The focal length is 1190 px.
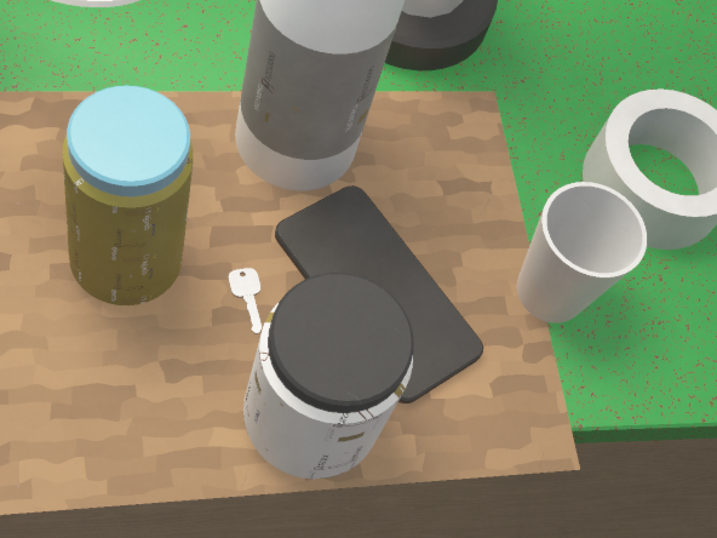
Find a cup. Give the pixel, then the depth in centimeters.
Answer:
(588, 242), 81.6 centimeters

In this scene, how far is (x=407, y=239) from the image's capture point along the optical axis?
2.741ft

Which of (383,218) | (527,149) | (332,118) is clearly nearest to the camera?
(332,118)

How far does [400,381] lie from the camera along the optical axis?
650mm

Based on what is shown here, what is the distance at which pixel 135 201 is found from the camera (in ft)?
2.163

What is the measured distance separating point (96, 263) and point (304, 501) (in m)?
0.837

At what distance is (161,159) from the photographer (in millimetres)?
655

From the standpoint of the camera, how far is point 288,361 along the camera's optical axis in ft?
2.104

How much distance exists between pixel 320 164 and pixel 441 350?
0.498ft

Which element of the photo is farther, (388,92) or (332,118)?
(388,92)

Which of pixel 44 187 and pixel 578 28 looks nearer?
pixel 44 187

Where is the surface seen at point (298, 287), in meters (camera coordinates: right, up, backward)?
(-0.034, -0.010, -0.664)

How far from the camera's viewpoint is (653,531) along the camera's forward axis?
1.567m

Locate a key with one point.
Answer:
[247, 292]

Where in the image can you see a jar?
(327, 375)

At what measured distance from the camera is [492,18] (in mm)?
907

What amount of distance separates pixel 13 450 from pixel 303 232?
237 mm

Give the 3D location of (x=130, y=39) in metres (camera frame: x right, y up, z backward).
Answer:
(-0.168, 0.169, -0.874)

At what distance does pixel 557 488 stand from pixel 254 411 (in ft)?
3.110

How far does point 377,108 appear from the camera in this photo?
0.885m
